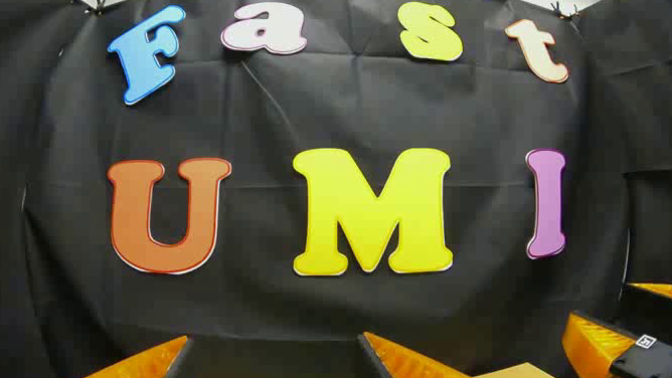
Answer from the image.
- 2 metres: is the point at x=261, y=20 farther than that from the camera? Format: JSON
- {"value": false}
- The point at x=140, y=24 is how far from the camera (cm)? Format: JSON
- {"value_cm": 73.2}
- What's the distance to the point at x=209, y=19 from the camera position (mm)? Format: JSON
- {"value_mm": 755}
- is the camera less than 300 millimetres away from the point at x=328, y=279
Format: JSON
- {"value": false}
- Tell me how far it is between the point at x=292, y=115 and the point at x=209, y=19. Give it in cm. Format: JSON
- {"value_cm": 45.4}
